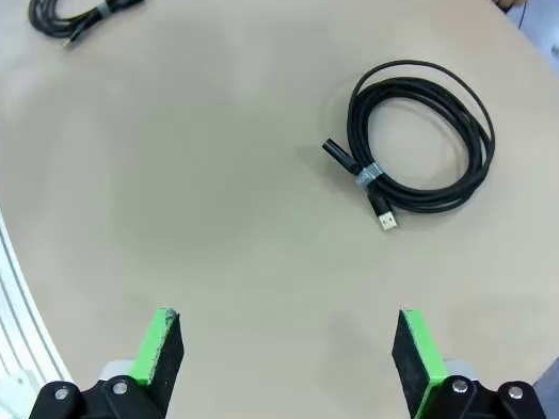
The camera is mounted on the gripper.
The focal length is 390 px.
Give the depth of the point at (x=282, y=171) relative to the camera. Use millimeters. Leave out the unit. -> 323
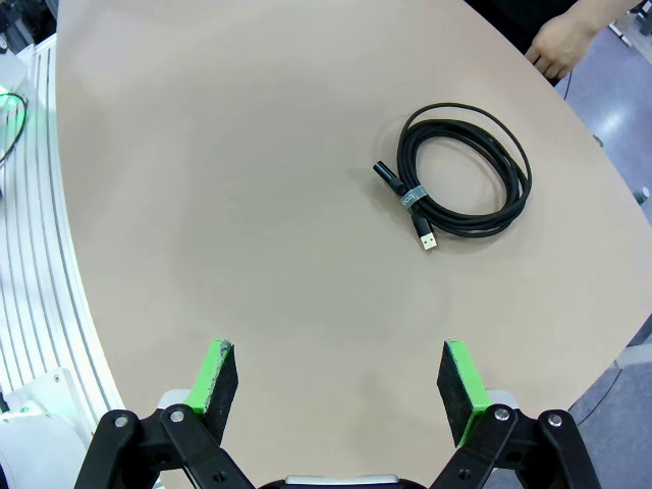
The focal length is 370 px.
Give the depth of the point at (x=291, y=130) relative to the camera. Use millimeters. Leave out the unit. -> 348
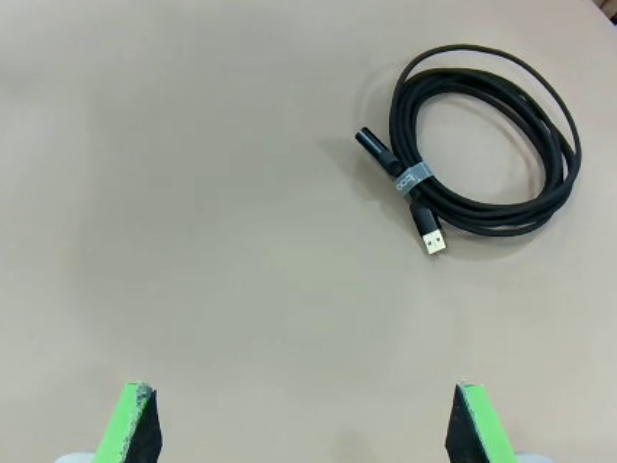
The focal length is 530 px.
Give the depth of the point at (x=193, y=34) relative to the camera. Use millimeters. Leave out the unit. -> 368
